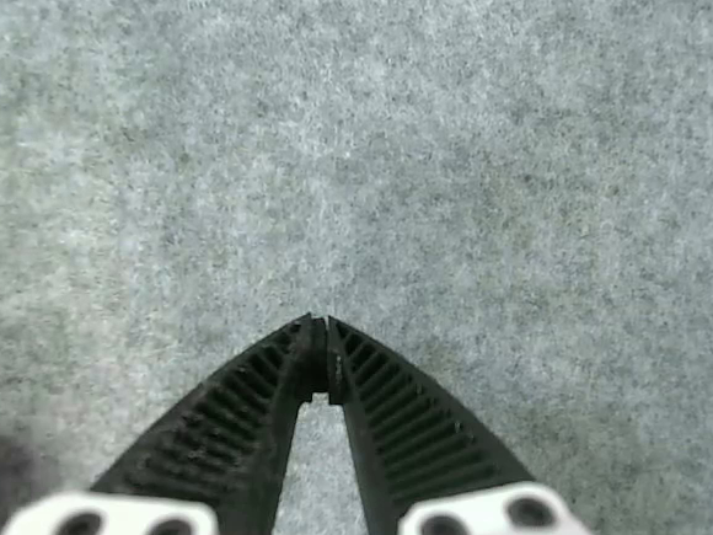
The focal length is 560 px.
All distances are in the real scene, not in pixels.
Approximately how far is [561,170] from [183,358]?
114mm

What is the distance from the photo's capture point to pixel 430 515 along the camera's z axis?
0.076 meters

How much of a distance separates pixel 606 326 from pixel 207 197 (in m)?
0.115

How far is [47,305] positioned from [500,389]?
0.123 metres

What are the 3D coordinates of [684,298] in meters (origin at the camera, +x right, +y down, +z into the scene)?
(0.091, 0.009, 0.156)

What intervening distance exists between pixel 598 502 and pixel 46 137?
0.587 feet

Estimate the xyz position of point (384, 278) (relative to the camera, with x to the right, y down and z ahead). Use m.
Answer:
(0.008, 0.003, 0.152)

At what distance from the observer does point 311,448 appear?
0.152m

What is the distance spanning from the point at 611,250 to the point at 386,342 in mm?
67

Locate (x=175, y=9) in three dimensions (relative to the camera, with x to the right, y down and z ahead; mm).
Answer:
(-48, -69, 148)

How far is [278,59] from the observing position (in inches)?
5.90

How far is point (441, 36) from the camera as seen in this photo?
15.2 cm

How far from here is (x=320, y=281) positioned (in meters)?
0.151

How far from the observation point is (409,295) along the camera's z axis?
0.500ft

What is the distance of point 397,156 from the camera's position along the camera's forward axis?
0.498 feet

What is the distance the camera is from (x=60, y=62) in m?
0.147

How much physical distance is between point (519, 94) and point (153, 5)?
101 mm

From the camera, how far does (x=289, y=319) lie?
0.494 ft
